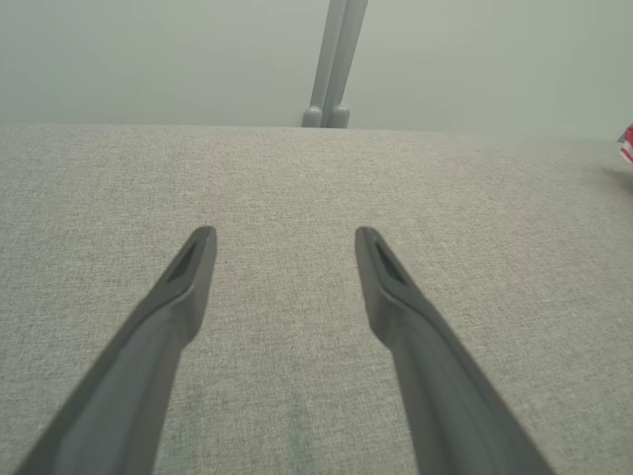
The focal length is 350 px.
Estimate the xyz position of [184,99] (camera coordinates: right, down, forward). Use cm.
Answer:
(-23.6, -25.0, 58.9)

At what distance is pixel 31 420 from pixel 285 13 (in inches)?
24.14

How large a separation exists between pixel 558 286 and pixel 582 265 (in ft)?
0.138

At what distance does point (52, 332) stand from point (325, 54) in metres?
0.608

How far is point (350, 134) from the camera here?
0.362m

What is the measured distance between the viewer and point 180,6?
0.481m

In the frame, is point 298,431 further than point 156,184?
No

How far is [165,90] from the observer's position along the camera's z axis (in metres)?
0.568

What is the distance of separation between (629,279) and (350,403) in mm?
252

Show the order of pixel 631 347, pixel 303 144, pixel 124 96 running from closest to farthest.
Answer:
pixel 631 347 → pixel 303 144 → pixel 124 96

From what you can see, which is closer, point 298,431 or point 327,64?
point 298,431

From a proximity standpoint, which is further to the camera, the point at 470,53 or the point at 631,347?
the point at 470,53

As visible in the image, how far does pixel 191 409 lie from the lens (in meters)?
0.154

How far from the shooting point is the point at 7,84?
1.530ft

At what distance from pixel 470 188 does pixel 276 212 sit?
0.613ft

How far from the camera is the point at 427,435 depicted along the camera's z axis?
68mm

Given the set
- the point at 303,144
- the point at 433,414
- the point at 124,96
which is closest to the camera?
the point at 433,414

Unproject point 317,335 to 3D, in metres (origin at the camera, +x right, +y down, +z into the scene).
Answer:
(0.001, 0.053, 0.193)

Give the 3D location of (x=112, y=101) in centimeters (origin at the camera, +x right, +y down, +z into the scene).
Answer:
(-34.9, -23.4, 54.7)

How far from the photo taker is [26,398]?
138 mm

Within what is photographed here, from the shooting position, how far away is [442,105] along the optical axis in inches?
30.27

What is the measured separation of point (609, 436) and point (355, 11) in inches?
24.43

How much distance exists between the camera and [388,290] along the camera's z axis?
9.0 cm
